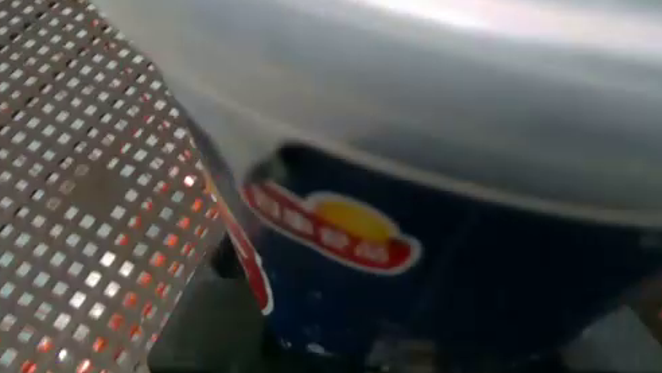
Tell me how much more distant the spot at pixel (22,31) is than the spot at pixel (66,326). Use a full sentence.
Answer: The front-to-back separation from the spot at pixel (66,326) back to the spot at pixel (22,31) is 5.4 centimetres.
Tell me if the spot at pixel (47,255) is nearer to the camera than 30 centimetres. (yes/no)
Answer: Yes.
Could you tell me how far apart the spot at pixel (30,318) and the spot at pixel (22,31) really are? Use a full sentence.
Answer: The actual distance between the spot at pixel (30,318) and the spot at pixel (22,31) is close to 17.8 centimetres.
Can you measure the spot at pixel (47,255) to the spot at pixel (7,8)? Use a full sentence.
Answer: The distance separating the spot at pixel (47,255) and the spot at pixel (7,8) is roughly 16.9 centimetres.
How far is the spot at pixel (7,8) from where the picture was taken? Use a full sentence.
Answer: Relative to the camera, the spot at pixel (7,8) sits at a depth of 28.7 centimetres.
